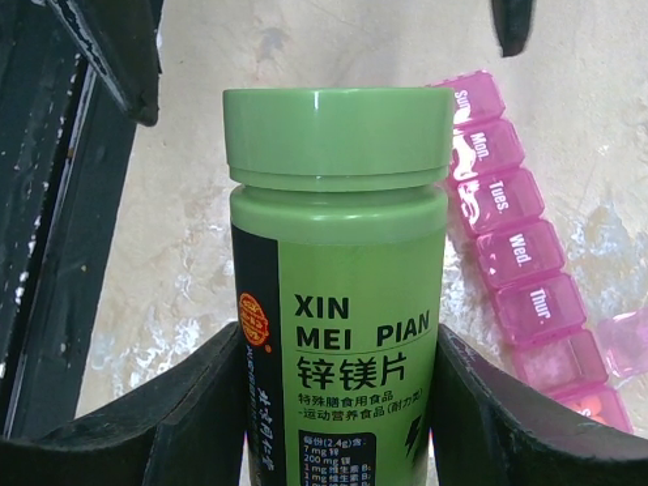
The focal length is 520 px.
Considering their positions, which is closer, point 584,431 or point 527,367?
point 584,431

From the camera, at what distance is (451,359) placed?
11.4 centimetres

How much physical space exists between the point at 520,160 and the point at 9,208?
0.28m

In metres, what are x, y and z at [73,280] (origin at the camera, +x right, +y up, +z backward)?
(-0.143, -0.022, -0.297)

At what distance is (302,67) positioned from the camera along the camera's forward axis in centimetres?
30.6

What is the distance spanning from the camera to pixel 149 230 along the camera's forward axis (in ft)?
0.94

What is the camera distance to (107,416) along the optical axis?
8.2 cm

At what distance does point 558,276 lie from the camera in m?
0.24

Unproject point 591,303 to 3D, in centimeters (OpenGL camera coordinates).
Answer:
(14.0, -3.2, -26.0)

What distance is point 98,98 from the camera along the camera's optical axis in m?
0.32

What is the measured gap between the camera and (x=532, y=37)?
30.2cm

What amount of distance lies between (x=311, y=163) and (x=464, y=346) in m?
0.06

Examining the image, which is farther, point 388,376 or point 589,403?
point 589,403

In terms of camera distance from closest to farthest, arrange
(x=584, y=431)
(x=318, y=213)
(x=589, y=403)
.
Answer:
(x=584, y=431) < (x=318, y=213) < (x=589, y=403)

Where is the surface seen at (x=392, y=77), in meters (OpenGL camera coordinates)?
(0.040, 0.095, -0.301)

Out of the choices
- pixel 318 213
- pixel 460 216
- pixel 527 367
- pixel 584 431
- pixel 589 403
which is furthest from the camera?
pixel 460 216

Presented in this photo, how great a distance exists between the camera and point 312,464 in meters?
0.11

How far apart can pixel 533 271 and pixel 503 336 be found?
38 mm

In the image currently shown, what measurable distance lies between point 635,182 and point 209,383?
269 millimetres

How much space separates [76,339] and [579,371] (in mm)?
269

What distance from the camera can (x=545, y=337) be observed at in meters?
0.24

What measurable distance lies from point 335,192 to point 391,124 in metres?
0.02

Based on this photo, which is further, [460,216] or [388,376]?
[460,216]
